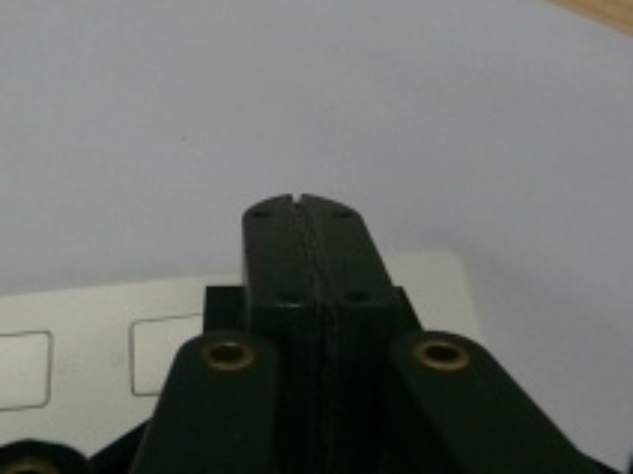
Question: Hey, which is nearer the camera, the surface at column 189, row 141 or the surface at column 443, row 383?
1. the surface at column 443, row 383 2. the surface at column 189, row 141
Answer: 1

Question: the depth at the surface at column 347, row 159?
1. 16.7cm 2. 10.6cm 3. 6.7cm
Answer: 1

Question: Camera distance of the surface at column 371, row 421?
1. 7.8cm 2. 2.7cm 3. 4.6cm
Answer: 1

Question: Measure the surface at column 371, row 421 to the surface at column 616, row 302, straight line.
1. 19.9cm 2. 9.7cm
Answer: 2

